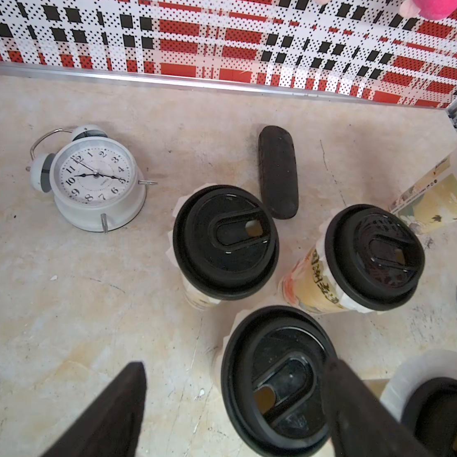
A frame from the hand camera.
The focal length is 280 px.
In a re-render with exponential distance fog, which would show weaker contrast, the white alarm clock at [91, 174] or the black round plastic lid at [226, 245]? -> The white alarm clock
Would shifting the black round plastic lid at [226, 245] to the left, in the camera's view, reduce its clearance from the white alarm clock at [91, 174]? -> Yes
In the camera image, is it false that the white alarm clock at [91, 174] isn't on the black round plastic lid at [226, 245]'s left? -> Yes
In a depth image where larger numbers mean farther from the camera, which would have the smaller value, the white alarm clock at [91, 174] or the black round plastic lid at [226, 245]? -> The black round plastic lid
